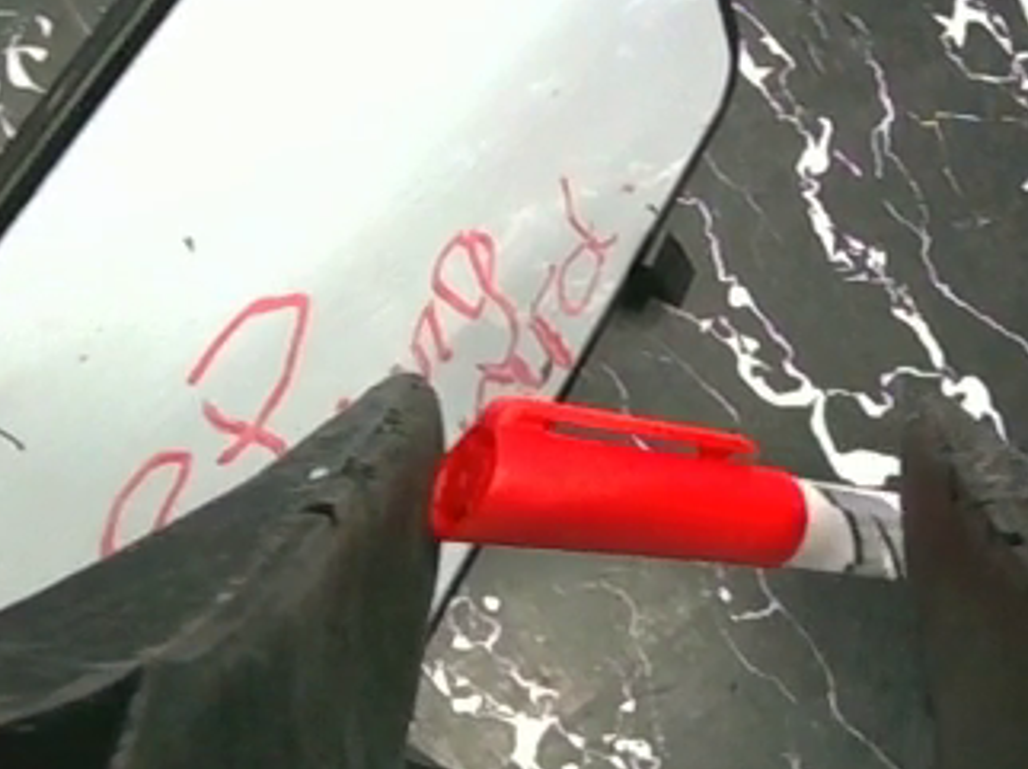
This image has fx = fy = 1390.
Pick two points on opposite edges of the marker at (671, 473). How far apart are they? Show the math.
Physical size ≈ 1.4 cm
Edges: (665, 556), (676, 425)
Size in pixels = sqrt((676 - 665)^2 + (556 - 425)^2) = 131 px
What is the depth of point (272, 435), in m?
0.268
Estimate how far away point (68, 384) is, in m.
0.212
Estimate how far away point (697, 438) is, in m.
0.149
